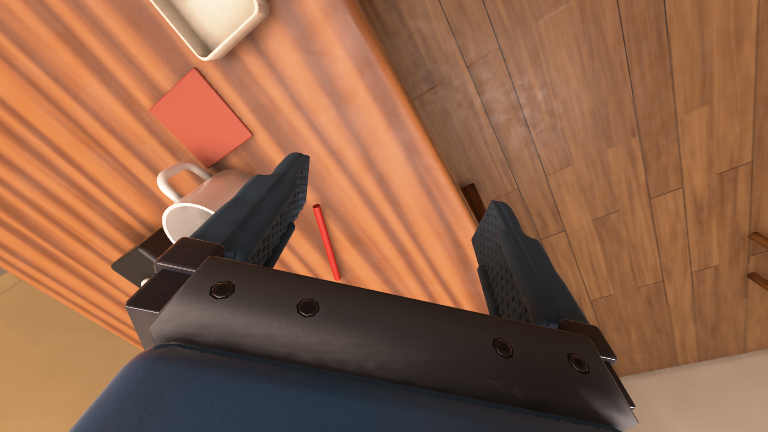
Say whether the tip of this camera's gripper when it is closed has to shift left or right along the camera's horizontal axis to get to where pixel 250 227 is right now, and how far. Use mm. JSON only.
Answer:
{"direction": "left", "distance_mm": 49}

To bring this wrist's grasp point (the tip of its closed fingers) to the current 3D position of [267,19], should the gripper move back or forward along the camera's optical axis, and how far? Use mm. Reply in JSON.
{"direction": "forward", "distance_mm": 151}

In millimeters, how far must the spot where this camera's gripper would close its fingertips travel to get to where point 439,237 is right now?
307

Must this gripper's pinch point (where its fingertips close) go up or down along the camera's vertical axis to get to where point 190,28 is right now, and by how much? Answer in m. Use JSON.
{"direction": "up", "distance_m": 0.193}

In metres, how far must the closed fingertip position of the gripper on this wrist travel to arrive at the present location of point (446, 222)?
0.291

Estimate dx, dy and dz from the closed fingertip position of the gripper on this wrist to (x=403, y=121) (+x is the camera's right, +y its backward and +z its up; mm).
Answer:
(18, -199, 108)

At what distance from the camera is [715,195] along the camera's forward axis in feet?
4.460

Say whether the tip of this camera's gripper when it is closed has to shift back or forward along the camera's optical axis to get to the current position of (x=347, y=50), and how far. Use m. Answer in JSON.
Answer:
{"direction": "forward", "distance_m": 0.161}

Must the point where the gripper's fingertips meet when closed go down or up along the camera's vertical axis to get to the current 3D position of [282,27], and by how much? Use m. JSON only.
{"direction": "up", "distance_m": 0.194}

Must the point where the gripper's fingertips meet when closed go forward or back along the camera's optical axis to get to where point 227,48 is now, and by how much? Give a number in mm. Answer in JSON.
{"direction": "forward", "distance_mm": 154}

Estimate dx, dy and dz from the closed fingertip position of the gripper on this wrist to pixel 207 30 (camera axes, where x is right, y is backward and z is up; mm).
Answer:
(-199, -158, 194)

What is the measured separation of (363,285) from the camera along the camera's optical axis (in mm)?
518

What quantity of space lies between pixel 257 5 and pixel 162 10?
0.098 meters

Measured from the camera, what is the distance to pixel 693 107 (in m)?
1.160

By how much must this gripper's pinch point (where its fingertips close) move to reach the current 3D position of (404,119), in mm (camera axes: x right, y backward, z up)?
(19, -198, 110)

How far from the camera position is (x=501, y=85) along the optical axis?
45.93 inches

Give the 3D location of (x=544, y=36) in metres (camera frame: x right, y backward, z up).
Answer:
(0.600, -1.066, 0.671)

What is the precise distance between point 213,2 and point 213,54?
0.176ft

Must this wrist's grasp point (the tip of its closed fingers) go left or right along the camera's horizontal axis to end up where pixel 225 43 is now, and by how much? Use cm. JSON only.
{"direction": "left", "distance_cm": 16.8}

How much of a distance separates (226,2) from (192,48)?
0.059 meters
